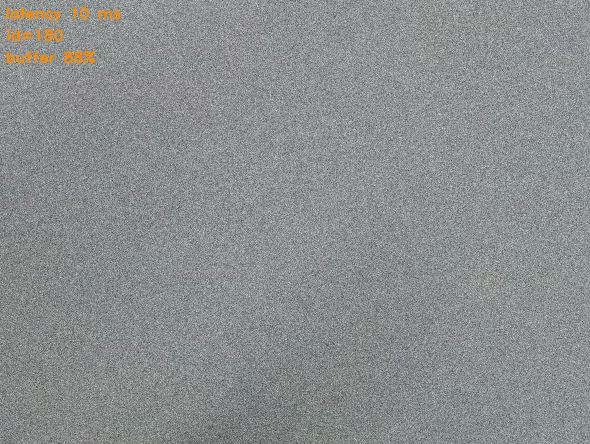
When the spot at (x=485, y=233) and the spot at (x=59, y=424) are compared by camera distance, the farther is the spot at (x=485, y=233).
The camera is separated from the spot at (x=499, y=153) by 0.19 meters.
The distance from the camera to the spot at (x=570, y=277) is 0.18 meters.
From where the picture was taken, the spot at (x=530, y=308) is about 0.17 meters away.
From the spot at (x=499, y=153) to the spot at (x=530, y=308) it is 0.03 meters.
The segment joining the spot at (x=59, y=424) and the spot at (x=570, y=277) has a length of 0.09 meters.
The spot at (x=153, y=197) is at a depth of 0.18 meters.
